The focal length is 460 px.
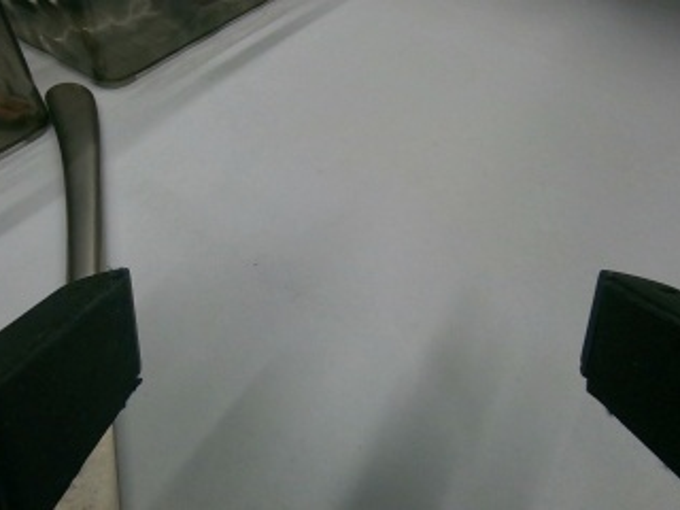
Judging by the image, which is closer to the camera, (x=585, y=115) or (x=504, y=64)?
(x=585, y=115)

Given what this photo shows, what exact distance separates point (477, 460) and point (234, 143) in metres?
0.141

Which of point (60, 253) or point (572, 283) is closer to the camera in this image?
point (60, 253)

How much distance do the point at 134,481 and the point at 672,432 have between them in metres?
0.110

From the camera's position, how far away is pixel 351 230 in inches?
6.53

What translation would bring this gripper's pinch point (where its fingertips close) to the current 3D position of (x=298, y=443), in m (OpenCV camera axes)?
(-0.016, 0.043, 0.007)

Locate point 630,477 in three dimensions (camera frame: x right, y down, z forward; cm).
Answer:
(7.8, 6.0, 12.7)

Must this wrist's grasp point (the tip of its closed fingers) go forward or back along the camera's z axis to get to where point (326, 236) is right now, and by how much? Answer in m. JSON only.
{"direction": "forward", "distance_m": 0.050}

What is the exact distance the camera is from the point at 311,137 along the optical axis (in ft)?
0.634

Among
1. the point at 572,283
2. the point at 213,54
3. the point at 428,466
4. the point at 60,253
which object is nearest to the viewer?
the point at 428,466

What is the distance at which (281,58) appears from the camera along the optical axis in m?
0.226

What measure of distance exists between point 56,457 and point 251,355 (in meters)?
0.071

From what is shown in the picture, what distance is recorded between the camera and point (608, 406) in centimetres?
8.2

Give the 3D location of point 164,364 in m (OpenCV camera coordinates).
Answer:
(-0.049, 0.031, 0.127)

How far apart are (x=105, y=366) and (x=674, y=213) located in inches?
8.56

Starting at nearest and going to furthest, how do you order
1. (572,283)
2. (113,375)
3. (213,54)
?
1. (113,375)
2. (572,283)
3. (213,54)

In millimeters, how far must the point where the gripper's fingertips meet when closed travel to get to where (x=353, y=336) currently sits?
33

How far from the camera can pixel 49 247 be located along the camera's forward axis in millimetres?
144

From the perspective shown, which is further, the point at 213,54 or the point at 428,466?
the point at 213,54

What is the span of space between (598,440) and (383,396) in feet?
0.201

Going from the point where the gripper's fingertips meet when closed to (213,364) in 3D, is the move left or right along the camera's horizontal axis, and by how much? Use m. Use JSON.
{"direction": "left", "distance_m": 0.041}

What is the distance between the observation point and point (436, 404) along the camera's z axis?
13.1 cm

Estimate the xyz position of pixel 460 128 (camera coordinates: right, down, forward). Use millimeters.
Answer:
(54, -57, 211)

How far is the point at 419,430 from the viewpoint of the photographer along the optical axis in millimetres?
126

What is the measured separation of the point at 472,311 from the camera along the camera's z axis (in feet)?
0.499

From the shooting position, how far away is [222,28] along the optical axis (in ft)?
0.762

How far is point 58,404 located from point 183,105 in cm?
15.9
